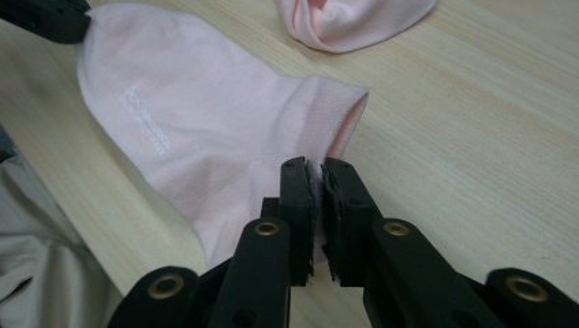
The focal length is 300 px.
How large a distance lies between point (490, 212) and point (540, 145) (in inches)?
1.61

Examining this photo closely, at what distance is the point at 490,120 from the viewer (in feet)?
0.463

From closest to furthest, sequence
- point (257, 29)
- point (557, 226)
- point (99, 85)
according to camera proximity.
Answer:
point (557, 226) → point (99, 85) → point (257, 29)

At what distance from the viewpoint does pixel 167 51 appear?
0.492ft

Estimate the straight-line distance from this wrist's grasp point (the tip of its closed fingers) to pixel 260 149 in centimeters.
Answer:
2.4

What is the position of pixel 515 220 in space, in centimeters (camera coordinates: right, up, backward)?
(9.5, -2.4, -12.4)

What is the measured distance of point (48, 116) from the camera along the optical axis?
18.1 cm

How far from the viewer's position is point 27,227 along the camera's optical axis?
0.214 metres

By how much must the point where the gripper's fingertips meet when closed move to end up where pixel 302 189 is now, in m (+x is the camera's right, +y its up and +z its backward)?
(-0.005, 0.000, 0.030)

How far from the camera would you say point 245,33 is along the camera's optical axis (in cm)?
18.4

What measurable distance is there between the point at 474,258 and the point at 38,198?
0.285m

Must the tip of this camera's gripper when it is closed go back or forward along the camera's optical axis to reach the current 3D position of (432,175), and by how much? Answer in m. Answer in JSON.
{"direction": "forward", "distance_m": 0.023}

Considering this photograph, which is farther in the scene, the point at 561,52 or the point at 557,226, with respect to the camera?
the point at 561,52

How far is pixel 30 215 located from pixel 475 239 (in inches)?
11.18

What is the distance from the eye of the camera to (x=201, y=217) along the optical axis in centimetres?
11.8

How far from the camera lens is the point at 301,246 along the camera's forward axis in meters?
0.077

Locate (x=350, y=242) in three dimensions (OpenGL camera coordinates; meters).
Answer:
(0.015, -0.020, -0.075)

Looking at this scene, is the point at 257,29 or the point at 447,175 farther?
the point at 257,29

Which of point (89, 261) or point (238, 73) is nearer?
point (238, 73)

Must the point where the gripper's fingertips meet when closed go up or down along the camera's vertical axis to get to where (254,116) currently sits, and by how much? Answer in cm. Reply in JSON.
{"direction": "up", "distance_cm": 2.7}

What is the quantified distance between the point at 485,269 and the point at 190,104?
0.143 meters

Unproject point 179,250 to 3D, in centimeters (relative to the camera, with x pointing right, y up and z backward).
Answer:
(-5.1, -4.1, -13.8)

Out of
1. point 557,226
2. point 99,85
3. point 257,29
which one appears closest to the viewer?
point 557,226

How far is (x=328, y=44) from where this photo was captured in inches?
6.41

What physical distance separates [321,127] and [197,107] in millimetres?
62

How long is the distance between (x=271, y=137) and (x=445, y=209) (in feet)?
0.270

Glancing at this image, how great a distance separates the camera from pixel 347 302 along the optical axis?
0.121m
